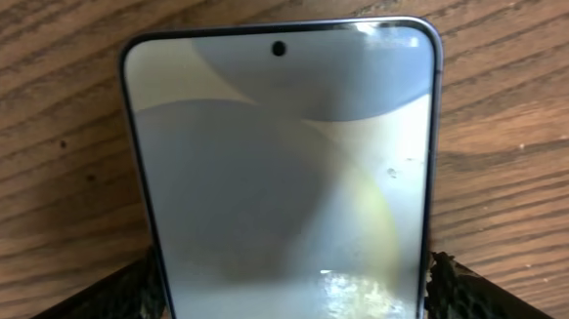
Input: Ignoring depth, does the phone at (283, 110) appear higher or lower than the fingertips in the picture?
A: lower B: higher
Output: B
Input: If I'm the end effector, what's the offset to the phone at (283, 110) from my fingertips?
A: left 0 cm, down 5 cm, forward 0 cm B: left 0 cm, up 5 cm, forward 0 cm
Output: B
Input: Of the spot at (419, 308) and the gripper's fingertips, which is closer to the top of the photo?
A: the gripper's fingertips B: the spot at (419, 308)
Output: A
